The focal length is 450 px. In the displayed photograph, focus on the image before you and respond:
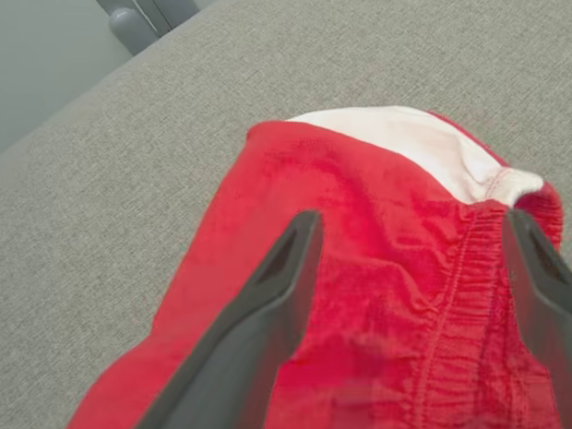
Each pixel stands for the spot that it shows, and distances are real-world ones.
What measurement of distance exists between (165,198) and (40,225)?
0.264ft

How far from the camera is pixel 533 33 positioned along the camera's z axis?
0.248 meters

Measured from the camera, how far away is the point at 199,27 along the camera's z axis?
1.194 ft

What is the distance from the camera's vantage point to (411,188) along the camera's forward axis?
16.7cm

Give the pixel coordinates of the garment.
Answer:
(406, 324)

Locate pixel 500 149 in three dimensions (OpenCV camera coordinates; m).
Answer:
(0.113, -0.035, 0.222)

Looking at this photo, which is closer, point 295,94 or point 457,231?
point 457,231

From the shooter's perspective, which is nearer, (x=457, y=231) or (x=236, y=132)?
(x=457, y=231)

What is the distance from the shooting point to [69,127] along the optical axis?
35.2 centimetres

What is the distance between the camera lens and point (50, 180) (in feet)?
1.051

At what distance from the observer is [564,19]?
0.245 metres

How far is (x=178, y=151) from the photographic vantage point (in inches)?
11.47

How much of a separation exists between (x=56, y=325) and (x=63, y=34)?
1.476 ft

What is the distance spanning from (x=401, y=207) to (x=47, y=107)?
591mm

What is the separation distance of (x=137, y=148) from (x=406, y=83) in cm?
17.0

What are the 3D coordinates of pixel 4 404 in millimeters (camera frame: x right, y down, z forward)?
(-133, 92, 251)

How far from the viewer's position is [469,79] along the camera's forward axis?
0.808ft

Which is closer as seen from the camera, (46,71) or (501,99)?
(501,99)
